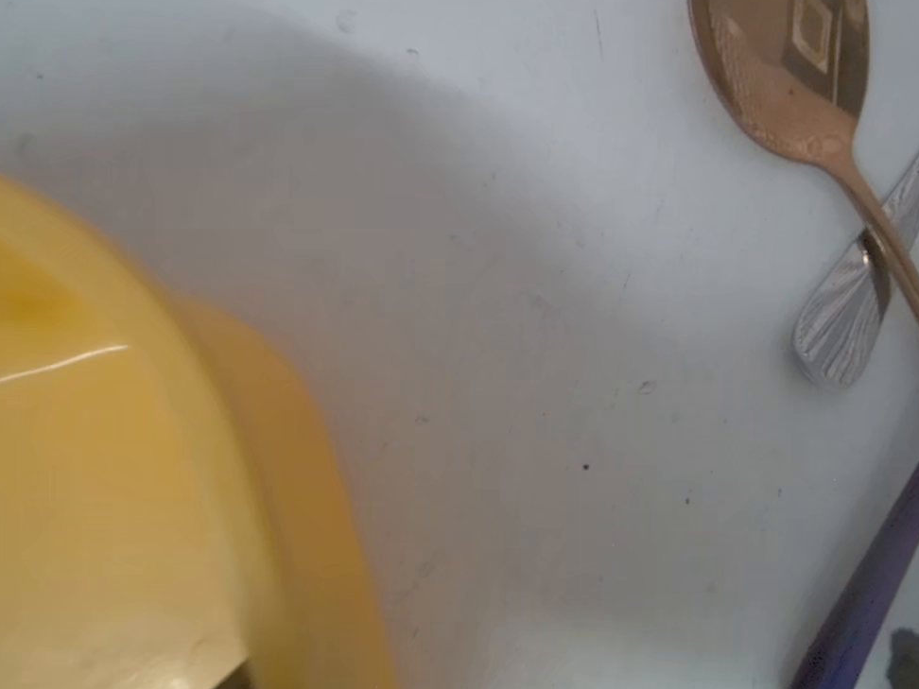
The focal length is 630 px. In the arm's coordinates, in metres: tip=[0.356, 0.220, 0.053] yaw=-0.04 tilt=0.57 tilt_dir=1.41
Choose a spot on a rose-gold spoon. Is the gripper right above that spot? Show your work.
Rose-gold spoon: at (776, 8)
Going straight down, the gripper lands at: (550, 578)
Gap right in the picture ≈ 0.048 m
Gap up in the picture ≈ 0.116 m
Picture right, in the arm's axes = (cos(yaw), sin(yaw)) = (cos(-0.04), sin(-0.04)) = (0.999, -0.040)
Picture up, in the arm's axes = (-sin(yaw), cos(yaw)) = (0.040, 0.999)
Move = gap right * picture right + gap up * picture up = 0.048 * (0.999, -0.040) + 0.116 * (0.040, 0.999) = (0.053, 0.114) m
New position = tip + move = (0.356, 0.220) + (0.053, 0.114) = (0.409, 0.334) m
Length of the move = sqrt(0.053^2 + 0.114^2) = 0.126 m
Lined up (within 0.02 m)? 0.126 >= 0.02, so no
